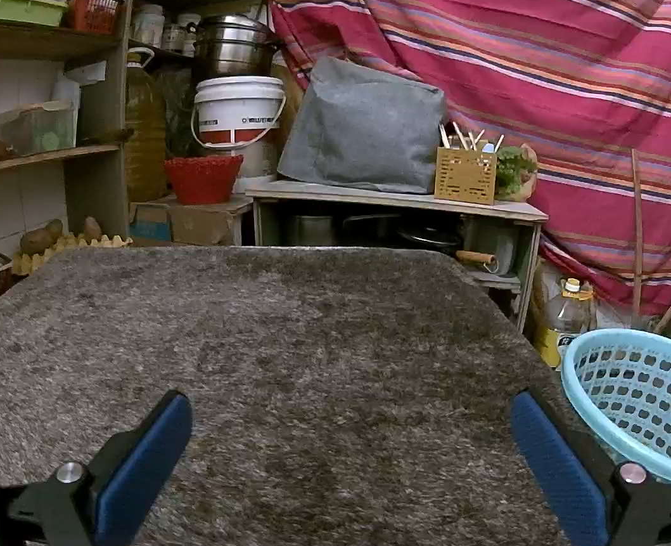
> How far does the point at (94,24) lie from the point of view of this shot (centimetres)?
67.7
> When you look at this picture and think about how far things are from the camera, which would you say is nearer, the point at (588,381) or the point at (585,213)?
point at (588,381)
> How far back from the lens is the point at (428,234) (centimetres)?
98.9
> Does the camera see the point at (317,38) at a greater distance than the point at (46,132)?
yes
